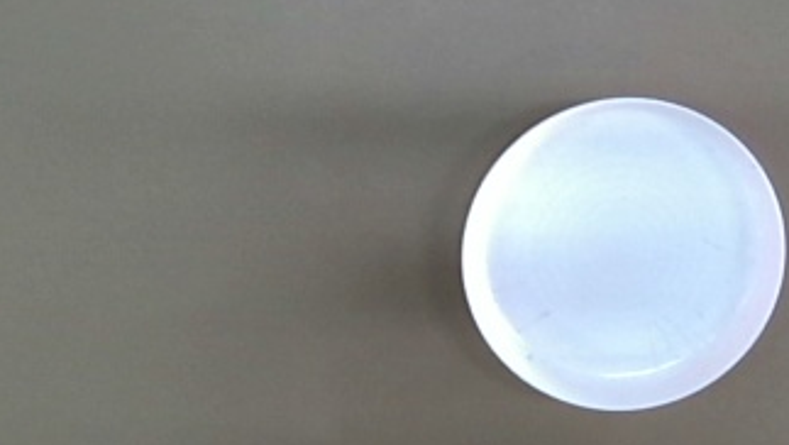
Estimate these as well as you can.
Let me know whether the plate exceeds 44 centimeters in width. Answer in JSON. Answer: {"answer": false}
Report the depth value at the plate. [centimetres] Answer in JSON. Answer: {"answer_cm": 55.2}
